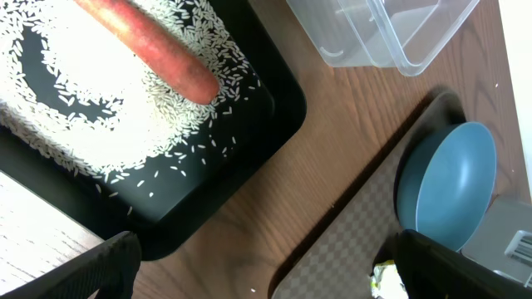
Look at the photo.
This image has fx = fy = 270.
Q: Would carrying the carrot at pixel (145, 36) to the pale blue bowl at pixel (447, 175) move it farther from the camera or closer to the camera? Answer in JSON.
A: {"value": "farther"}
Q: In the frame, are the gripper jaws left or right of the black tray at pixel (167, 217)? Answer in JSON.
A: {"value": "right"}
Q: As pictured, are the gripper fingers to the left or the right of the pale blue bowl at pixel (447, 175)? Answer in JSON.
A: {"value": "left"}
Q: Is the carrot at pixel (145, 36) positioned on the right or on the left of the pale blue bowl at pixel (447, 175), as seen in the image? Answer in JSON.
A: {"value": "left"}
Q: In the direction the gripper is pointing, would moving 67 mm take the fingertips beyond the black tray at pixel (167, 217)? Answer in JSON.
A: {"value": false}
Q: Vertically in the image, from the pale blue bowl at pixel (447, 175) to the carrot at pixel (145, 36): up or down? Answer in JSON.
A: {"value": "up"}
